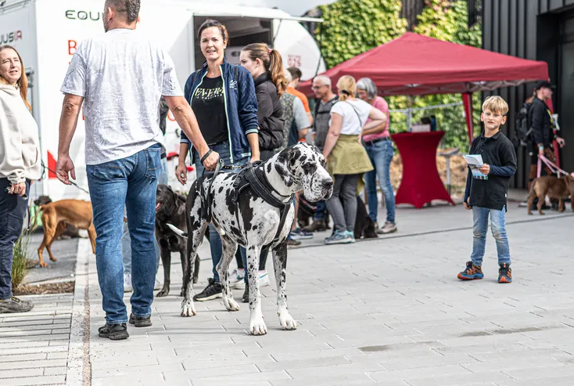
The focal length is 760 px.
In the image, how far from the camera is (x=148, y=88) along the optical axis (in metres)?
4.44

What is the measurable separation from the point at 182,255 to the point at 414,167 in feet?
23.5

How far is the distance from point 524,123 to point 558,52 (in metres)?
2.08

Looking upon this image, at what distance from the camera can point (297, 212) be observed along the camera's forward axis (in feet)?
30.7

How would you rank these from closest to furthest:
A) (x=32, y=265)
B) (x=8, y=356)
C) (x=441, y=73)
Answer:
(x=8, y=356) → (x=32, y=265) → (x=441, y=73)

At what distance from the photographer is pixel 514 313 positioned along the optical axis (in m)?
4.86

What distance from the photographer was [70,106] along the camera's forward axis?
428 cm

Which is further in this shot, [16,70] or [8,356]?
[16,70]

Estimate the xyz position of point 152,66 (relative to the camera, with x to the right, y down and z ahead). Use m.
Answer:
(-0.79, -0.74, 4.46)

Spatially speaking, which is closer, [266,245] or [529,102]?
[266,245]

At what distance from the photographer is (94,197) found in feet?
14.4

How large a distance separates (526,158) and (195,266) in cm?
914

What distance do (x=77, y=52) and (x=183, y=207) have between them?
1897 mm

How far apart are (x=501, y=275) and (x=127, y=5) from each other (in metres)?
3.49

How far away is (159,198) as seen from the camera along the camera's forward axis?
5764 millimetres

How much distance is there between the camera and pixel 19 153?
17.1 ft

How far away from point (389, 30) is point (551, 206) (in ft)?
33.3

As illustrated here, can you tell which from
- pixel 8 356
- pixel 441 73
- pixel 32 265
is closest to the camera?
pixel 8 356

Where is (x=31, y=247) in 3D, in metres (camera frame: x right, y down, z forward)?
(-3.09, 0.66, 9.19)

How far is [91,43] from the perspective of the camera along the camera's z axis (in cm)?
433

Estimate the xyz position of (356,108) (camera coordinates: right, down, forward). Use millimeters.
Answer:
(775, -945, 8487)

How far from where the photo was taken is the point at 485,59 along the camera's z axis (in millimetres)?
11507

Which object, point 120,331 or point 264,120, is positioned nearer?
point 120,331
